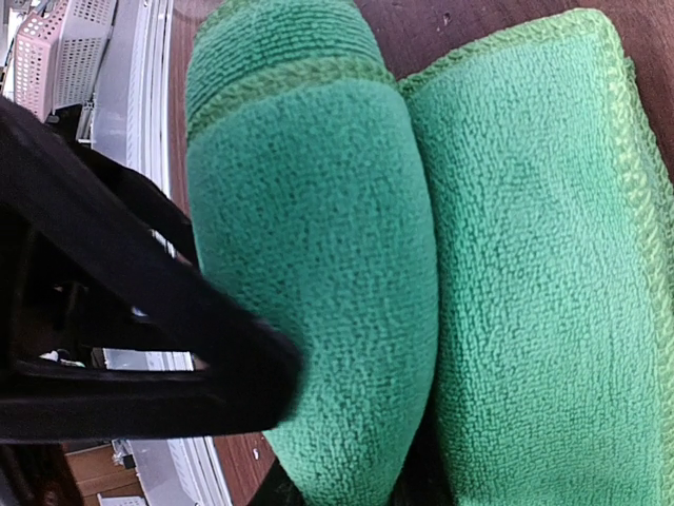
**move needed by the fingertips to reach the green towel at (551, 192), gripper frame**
40 millimetres right; 73 millimetres up; 1 millimetre back

